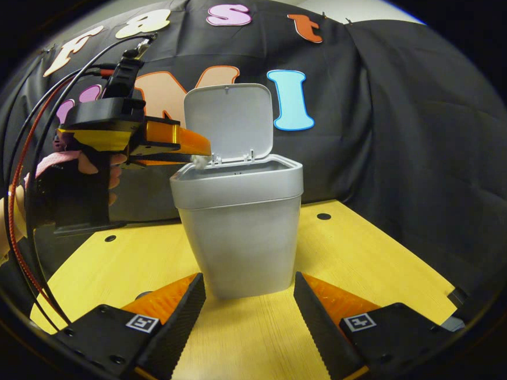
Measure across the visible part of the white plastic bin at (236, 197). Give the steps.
Actual span ≈ 18.3 cm
Edge pixels: (173, 196), (302, 185)
Span in pixels = √((302 − 173)² + (196 − 185)²) = 129 px
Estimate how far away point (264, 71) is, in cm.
52.9
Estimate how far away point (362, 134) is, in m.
0.66
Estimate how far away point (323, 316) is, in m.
0.08
